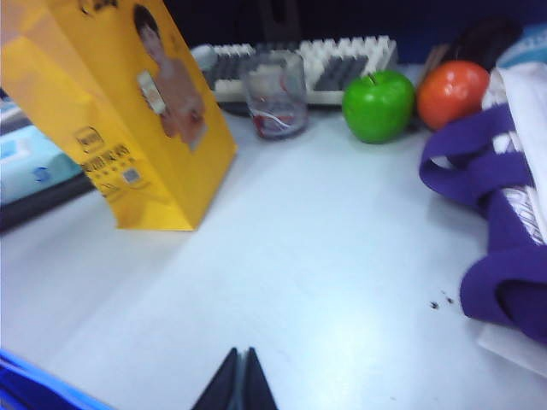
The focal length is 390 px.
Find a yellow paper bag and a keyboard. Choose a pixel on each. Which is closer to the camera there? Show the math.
Yellow paper bag: at (103, 73), depth ~ 29.3 cm
Keyboard: at (333, 63), depth ~ 54.6 cm
Compare the depths: 29.3 < 54.6
Closer: yellow paper bag
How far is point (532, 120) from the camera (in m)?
0.301
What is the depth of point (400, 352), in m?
0.254
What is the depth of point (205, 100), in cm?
40.8
